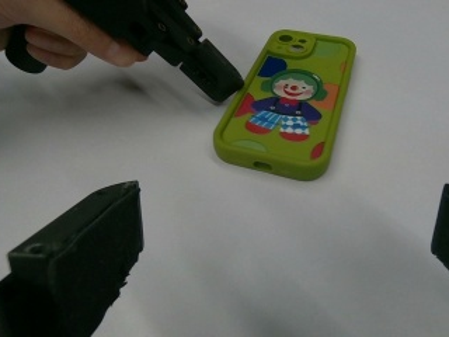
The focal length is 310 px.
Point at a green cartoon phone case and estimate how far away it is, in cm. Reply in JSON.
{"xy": [274, 135], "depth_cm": 19.7}
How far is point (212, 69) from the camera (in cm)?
21.0
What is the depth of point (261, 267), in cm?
15.4
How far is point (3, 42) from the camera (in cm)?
20.4
